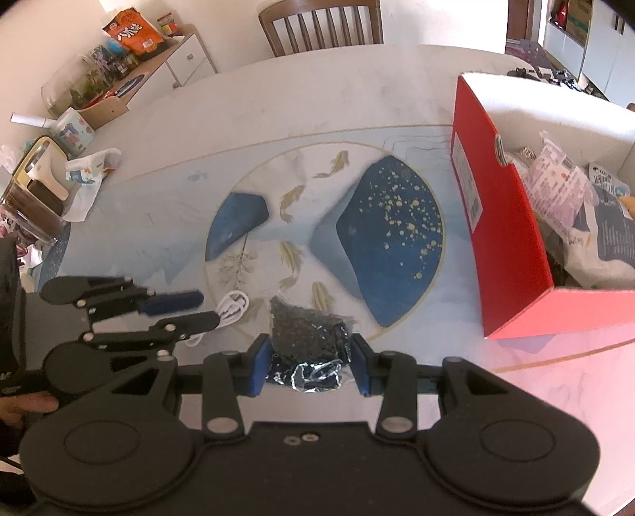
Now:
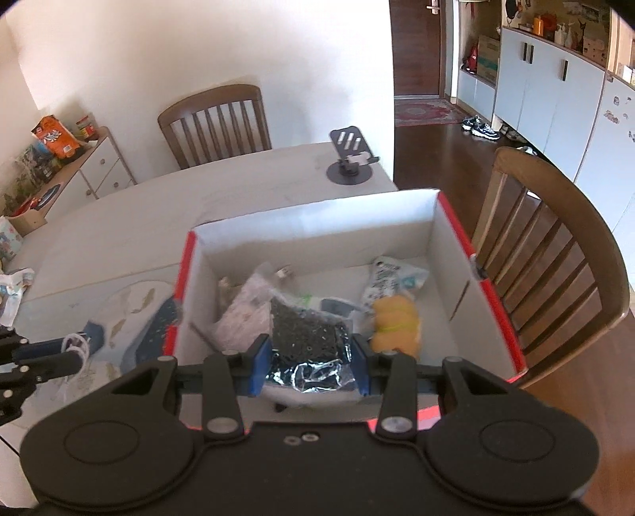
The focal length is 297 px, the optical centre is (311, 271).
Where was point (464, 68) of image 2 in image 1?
[553, 21]
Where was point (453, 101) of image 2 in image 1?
[540, 50]
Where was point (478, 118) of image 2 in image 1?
[566, 73]
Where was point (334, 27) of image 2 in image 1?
out of view
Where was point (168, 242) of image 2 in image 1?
[347, 106]
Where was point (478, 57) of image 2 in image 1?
[567, 15]
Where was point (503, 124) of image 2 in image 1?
[589, 84]
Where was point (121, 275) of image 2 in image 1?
[281, 137]
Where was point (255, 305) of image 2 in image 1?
[566, 166]
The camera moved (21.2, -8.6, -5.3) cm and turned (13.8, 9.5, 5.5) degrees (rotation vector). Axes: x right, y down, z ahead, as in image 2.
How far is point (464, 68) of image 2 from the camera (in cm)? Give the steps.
Match in image 1: (553, 21)
Lens distortion: too large to triangulate
Depth by eye: about 193.8 cm
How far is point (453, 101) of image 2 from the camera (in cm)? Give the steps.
Match in image 1: (540, 50)
Lens distortion: too large to triangulate
Depth by eye: about 233.1 cm
